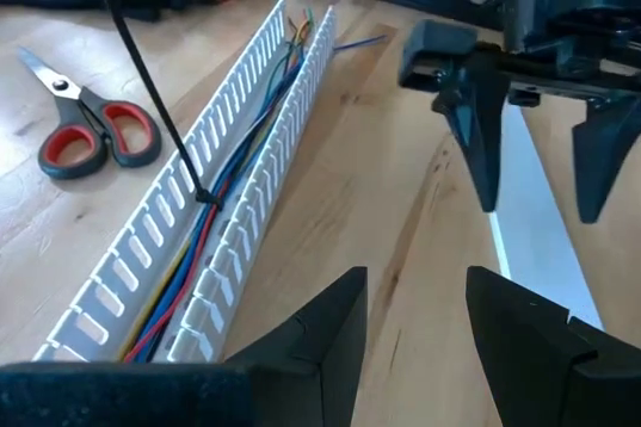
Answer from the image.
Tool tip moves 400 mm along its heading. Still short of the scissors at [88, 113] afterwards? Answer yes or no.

no

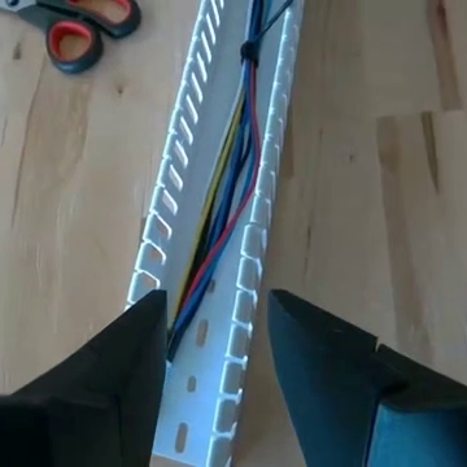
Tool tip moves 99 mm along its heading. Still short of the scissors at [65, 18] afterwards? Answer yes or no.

yes

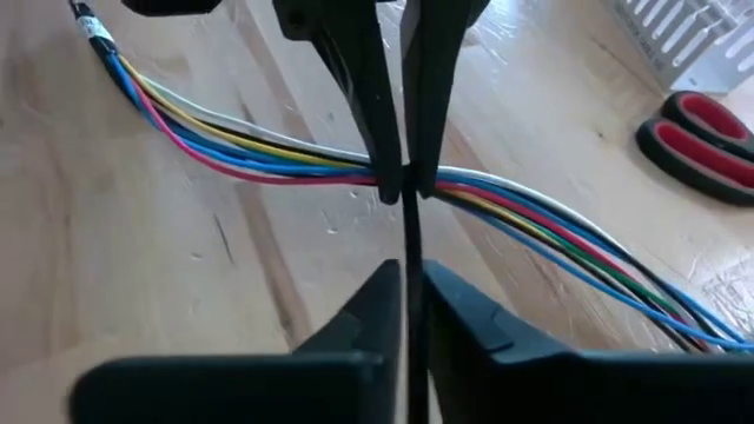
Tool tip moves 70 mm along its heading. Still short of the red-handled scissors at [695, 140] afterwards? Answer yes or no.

yes

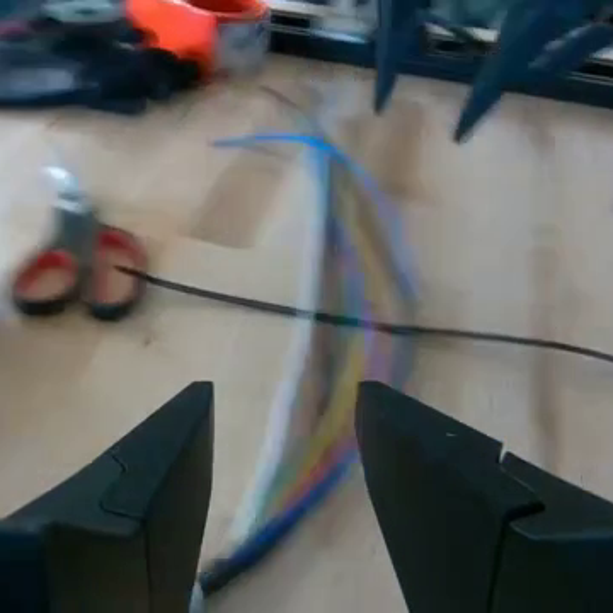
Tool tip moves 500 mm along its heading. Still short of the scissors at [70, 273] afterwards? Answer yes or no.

no

